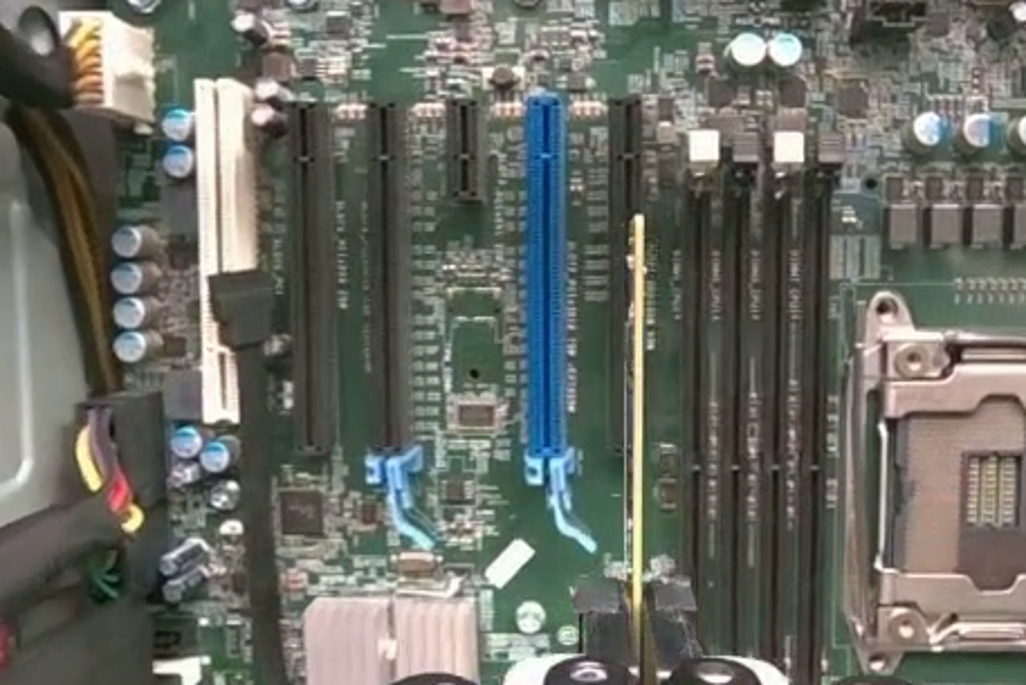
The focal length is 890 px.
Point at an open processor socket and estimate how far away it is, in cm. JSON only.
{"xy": [986, 495], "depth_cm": 23.1}
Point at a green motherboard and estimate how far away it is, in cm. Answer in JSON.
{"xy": [463, 454], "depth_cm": 23.6}
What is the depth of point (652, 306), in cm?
23.2
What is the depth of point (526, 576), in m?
0.238
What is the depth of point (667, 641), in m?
0.127
